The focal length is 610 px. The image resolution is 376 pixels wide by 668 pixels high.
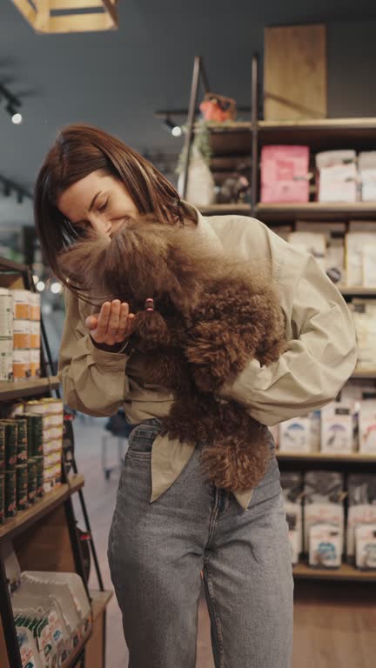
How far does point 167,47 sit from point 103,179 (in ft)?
11.8

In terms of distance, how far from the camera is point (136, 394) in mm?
1130

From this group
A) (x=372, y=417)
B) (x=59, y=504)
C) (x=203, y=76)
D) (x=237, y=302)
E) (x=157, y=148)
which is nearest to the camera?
(x=237, y=302)

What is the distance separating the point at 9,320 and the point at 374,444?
211 cm

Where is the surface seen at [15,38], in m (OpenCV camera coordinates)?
(-1.20, -2.05, 4.26)

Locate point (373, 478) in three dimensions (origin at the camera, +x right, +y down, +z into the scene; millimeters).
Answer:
(962, 750, 3180)

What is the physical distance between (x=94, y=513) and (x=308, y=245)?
8.72 feet

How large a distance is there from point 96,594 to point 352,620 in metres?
1.31

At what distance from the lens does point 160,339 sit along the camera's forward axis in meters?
0.97

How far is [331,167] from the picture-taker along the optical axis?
3240 mm

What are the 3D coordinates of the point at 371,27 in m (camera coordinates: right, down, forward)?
(1.06, -1.78, 3.55)

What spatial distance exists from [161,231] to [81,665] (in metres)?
1.61

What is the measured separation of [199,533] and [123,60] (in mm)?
4181

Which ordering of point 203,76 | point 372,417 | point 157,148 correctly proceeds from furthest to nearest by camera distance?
point 157,148
point 203,76
point 372,417

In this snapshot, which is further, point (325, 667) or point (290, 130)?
point (290, 130)

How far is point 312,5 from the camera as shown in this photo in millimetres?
3609

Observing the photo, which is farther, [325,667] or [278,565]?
[325,667]

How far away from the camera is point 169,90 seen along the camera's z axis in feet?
16.5

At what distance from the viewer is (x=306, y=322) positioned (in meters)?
1.08

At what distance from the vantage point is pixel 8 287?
193 centimetres

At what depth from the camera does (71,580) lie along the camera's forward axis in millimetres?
1980

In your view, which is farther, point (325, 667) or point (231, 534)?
point (325, 667)

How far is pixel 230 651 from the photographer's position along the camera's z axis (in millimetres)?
1024
